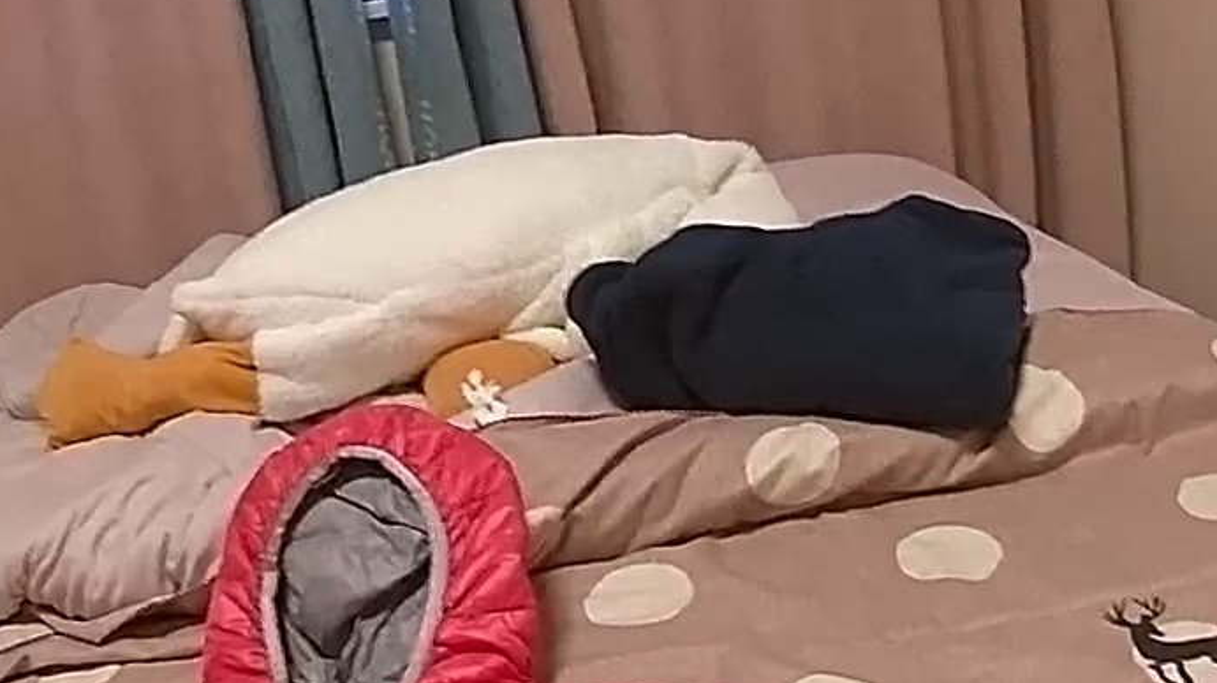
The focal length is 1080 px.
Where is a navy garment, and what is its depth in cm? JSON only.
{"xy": [890, 312], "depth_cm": 73.7}
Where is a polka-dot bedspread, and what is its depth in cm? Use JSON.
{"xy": [1184, 550], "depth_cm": 59.2}
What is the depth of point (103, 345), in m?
1.01
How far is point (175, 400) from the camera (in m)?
0.89
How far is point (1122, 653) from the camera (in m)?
0.52
